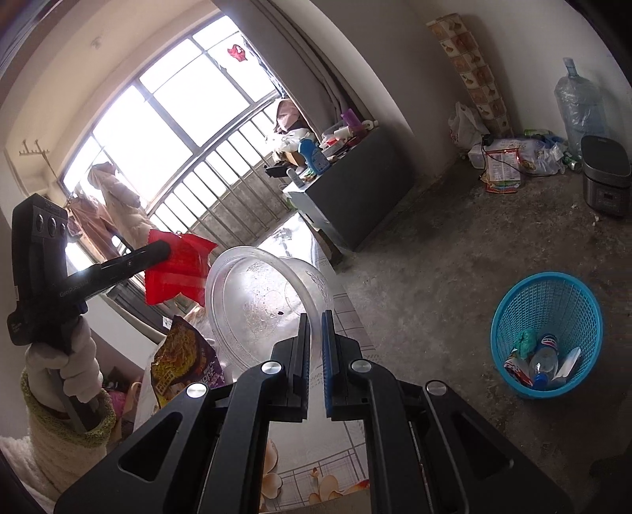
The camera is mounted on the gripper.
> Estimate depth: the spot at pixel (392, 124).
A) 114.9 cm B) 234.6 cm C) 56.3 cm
A
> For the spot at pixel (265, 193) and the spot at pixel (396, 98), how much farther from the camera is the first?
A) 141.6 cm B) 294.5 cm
A
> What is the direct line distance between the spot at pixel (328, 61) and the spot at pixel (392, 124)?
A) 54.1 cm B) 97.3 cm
A
